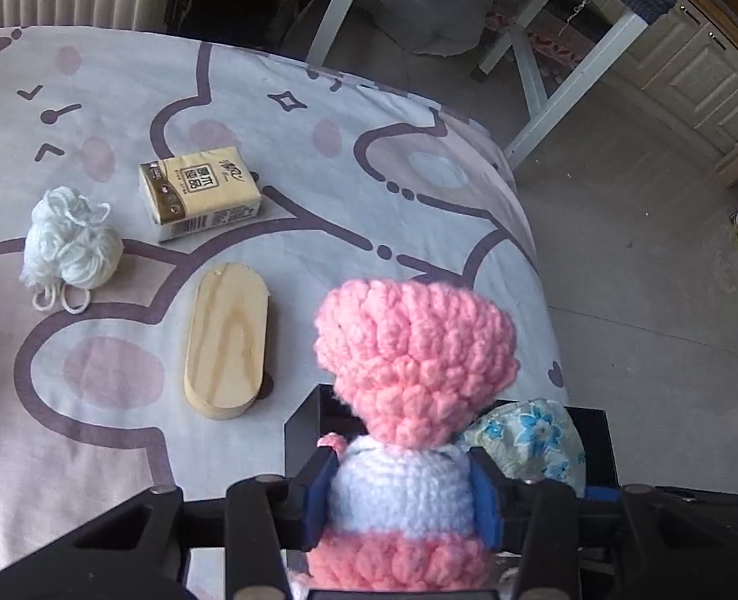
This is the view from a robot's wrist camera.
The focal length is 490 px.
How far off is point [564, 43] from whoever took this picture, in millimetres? 1050 millimetres.
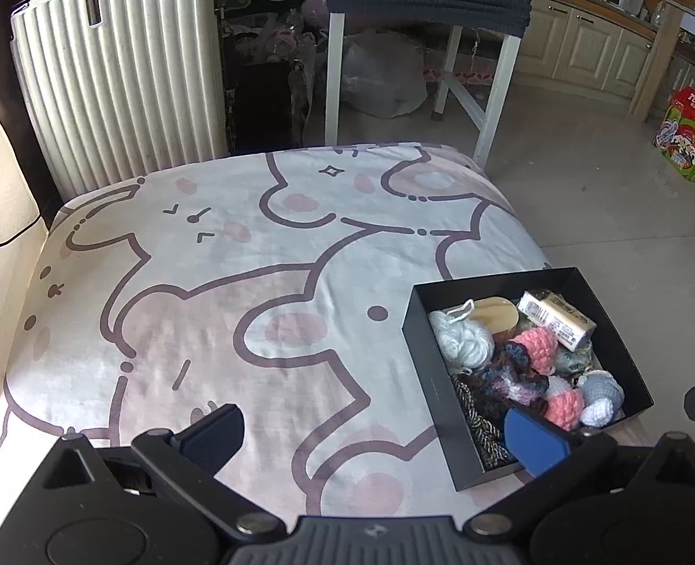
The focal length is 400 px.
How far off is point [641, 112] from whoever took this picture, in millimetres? 1537 millimetres.
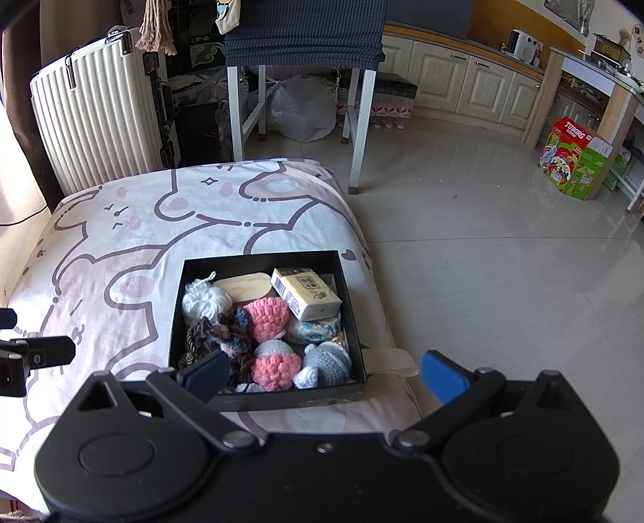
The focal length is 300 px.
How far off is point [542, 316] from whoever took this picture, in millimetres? 644 millimetres.
